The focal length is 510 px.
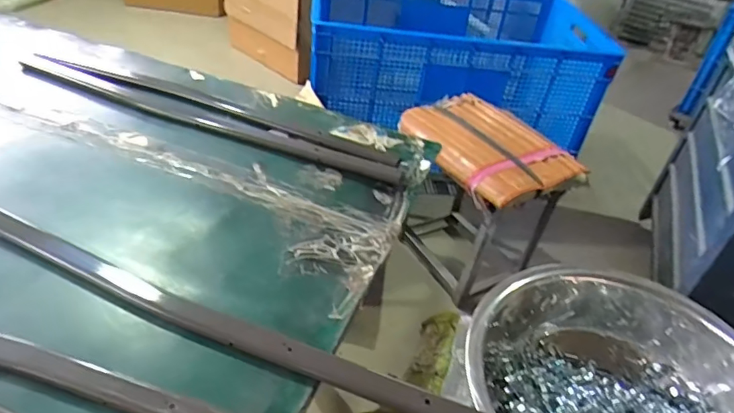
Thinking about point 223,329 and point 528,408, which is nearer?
point 223,329

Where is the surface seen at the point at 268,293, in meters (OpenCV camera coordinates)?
(-0.112, 0.099, 0.581)

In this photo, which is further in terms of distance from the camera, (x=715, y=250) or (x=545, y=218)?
(x=545, y=218)

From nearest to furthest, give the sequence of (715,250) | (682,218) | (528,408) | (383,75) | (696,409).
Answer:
(528,408) → (696,409) → (715,250) → (682,218) → (383,75)

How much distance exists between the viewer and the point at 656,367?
2.276 ft

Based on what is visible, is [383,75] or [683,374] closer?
[683,374]

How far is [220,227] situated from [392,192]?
25.8 centimetres

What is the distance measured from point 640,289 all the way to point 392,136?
0.45 m

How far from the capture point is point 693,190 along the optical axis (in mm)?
1491

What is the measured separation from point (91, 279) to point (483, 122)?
3.941 ft

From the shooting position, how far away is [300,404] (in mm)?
485

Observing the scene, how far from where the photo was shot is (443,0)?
230.1 cm

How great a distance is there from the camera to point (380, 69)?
170.8cm

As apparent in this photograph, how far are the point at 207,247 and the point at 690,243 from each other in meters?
1.28

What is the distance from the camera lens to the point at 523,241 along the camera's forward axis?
66.36 inches

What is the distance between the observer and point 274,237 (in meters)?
0.65

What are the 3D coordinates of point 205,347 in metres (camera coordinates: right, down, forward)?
(-0.162, 0.142, 0.513)

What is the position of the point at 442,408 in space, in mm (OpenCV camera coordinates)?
(72, 193, 485)

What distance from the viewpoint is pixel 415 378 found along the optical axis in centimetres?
68.4

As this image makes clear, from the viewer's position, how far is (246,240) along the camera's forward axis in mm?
642

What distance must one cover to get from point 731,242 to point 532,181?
46.0 centimetres

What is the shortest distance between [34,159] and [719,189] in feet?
4.80

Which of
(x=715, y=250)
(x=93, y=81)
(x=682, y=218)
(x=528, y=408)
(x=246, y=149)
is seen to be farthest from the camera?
(x=682, y=218)
